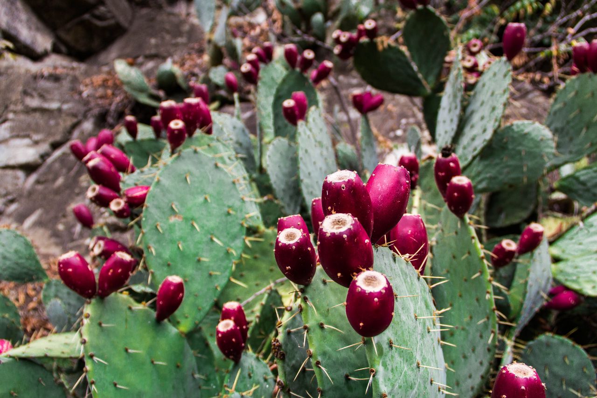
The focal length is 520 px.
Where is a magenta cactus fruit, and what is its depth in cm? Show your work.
Location: (388, 197)
Endpoints: (376, 241), (392, 165)
Size in pixels = sqrt((392 - 376)**2 + (241 - 165)**2) = 78 px
Real size ~ 6.0 cm
Depth = focal length * real size / size in pixels = 520 * 6.0 / 78 = 40.0 cm
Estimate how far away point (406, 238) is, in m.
0.465
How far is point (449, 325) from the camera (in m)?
0.594
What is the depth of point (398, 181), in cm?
40.4
